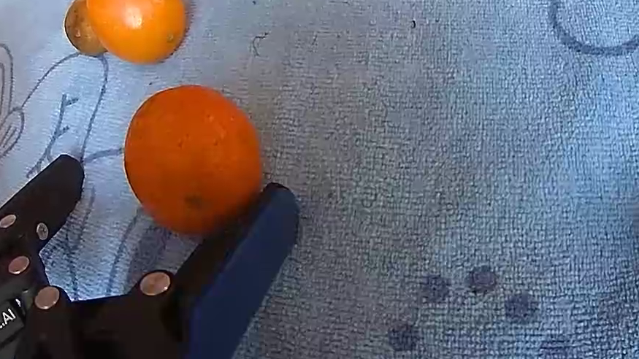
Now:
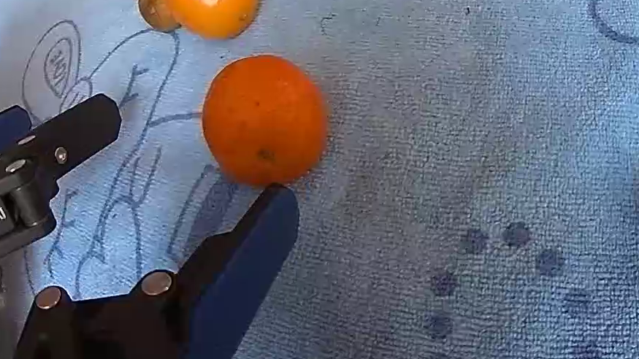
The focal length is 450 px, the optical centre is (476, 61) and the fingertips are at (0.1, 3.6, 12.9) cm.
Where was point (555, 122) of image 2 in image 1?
[517, 150]
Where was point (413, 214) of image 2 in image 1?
[364, 259]
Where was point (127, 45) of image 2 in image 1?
[56, 71]
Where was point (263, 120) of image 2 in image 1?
[189, 161]
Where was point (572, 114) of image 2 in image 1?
[537, 139]
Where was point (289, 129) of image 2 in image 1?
[217, 171]
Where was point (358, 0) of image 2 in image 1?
[293, 15]
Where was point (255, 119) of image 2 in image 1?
[180, 160]
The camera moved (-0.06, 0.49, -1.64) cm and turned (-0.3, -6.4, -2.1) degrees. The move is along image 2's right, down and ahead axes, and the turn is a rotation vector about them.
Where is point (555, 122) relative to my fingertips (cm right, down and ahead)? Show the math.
In image 1: (517, 150)
Lens distortion: small
Without the rotation = (517, 150) rotated by (0.3, 6.4, 2.1) degrees = (565, 151)
Disparity in y = 151 − 122 = 29 px
Pixels from centre = 151 − 61 = 90 px
Depth = (focal length × move down − pixels from centre × move ahead) / disparity = (450 × 0.49 − 90 × (-1.64)) / 29 = (220.5 − (-147.6)) / 29 = 368.1 / 29 = 12.7 cm
Right of the camera = (x − centre x) × depth / focal length = (555 − 476) × 12.7 / 450 = 2.2 cm
Down from the camera = (y − centre y) × depth / focal length = (122 − 61) × 12.7 / 450 = 1.7 cm
From the fingertips = (right, down, depth) − fingertips = (2.2, 1.7, 12.7) − (0.1, 3.6, 12.9) = (2.1, -1.9, -0.2) cm
If I closed now, would that point be between the fingertips? no
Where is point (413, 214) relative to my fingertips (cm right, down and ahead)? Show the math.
In image 1: (364, 259)
Lens distortion: too large to triangulate
Estimated depth ≈ 12.1 cm
Right of the camera ≈ -1.8 cm
Down from the camera ≈ 4.3 cm
From the fingertips = (right, down, depth) − fingertips = (-1.8, 4.3, 12.1) − (0.1, 3.6, 12.9) = (-1.9, 0.7, -0.8) cm
If I closed now, would that point be between the fingertips? yes
